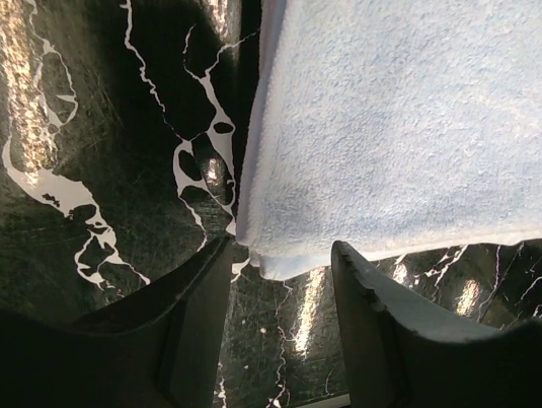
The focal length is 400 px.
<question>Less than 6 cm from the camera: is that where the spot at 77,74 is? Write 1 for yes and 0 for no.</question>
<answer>0</answer>
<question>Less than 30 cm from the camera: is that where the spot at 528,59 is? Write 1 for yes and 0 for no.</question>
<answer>1</answer>
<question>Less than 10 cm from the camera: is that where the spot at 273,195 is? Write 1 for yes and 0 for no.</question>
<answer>0</answer>
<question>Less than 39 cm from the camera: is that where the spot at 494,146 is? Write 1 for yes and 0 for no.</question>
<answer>1</answer>
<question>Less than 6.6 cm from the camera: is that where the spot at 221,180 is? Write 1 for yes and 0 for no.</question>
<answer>0</answer>
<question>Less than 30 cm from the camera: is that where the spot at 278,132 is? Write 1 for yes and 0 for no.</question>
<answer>1</answer>
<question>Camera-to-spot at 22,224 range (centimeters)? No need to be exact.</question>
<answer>About 15 cm.</answer>
